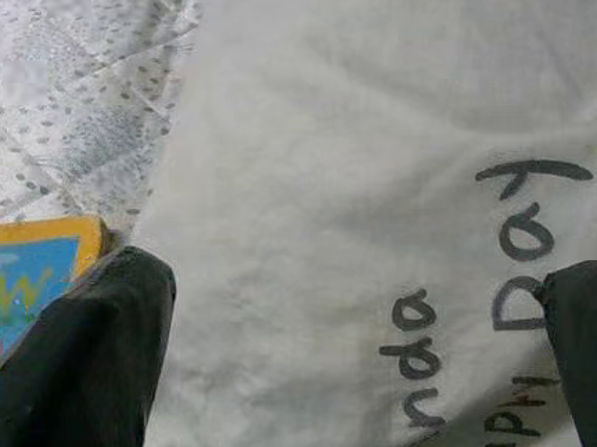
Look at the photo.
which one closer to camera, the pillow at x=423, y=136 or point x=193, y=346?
The pillow at x=423, y=136
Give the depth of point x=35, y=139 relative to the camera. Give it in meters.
0.453m
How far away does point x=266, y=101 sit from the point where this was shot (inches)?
10.0in
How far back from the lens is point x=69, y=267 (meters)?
0.361m
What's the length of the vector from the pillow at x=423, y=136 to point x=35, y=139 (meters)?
0.356m
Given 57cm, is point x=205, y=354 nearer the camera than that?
Yes
